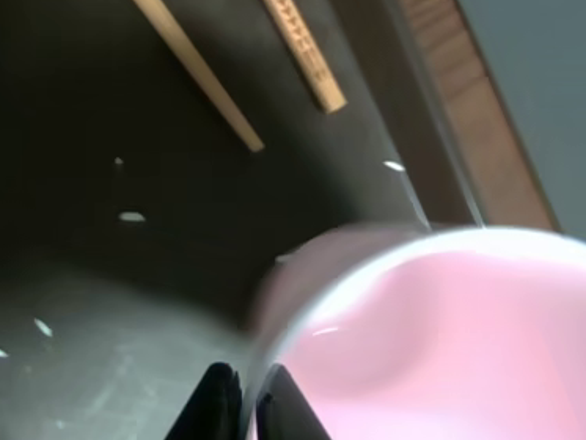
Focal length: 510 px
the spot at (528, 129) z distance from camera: 20.0 cm.
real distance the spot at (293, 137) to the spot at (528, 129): 9.5 cm.
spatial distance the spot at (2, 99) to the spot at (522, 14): 16.8 cm.
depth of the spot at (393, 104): 18.2 cm.
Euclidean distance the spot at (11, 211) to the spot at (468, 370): 12.9 cm.
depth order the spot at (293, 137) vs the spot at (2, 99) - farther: The spot at (293, 137).
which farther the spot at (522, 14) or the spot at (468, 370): The spot at (522, 14).
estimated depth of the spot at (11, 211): 13.3 cm.
